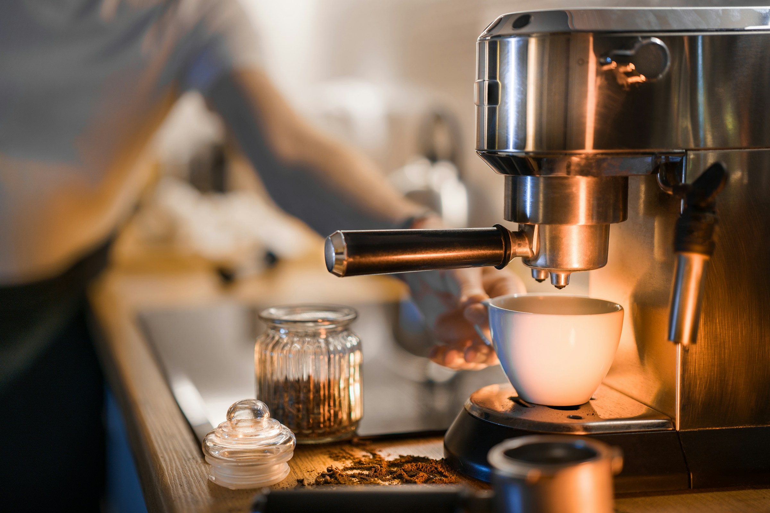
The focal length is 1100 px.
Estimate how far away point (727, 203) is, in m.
0.723
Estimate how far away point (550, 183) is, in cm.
71.7
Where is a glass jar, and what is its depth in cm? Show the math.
Pixel: (311, 371)
Edge pixels: (295, 306), (326, 441)
Span in the image = sqrt((326 - 295)^2 + (441 - 306)^2) = 139 px
True span ≈ 10.4 cm
Distance from the camera = focal length * true span / span in the image = 1100 * 10.4 / 139 = 82.3 cm
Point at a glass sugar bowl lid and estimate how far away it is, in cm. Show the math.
Pixel: (249, 448)
Edge pixels: (209, 478), (279, 422)
Span in the image = sqrt((279 - 209)^2 + (478 - 422)^2) = 90 px
True span ≈ 6.0 cm
Distance from the camera = focal length * true span / span in the image = 1100 * 6.0 / 90 = 73.3 cm
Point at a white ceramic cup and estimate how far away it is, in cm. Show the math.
Pixel: (554, 344)
Edge pixels: (491, 332), (614, 355)
Span in the image = sqrt((614 - 491)^2 + (355 - 332)^2) = 125 px
True span ≈ 8.4 cm
Distance from the camera = focal length * true span / span in the image = 1100 * 8.4 / 125 = 73.9 cm
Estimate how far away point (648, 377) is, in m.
0.762
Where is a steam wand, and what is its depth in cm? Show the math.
Pixel: (693, 252)
Edge pixels: (679, 342), (713, 164)
Span in the image = sqrt((713 - 679)^2 + (342 - 164)^2) = 181 px
True span ≈ 10.7 cm
Distance from the camera = focal length * true span / span in the image = 1100 * 10.7 / 181 = 65.0 cm
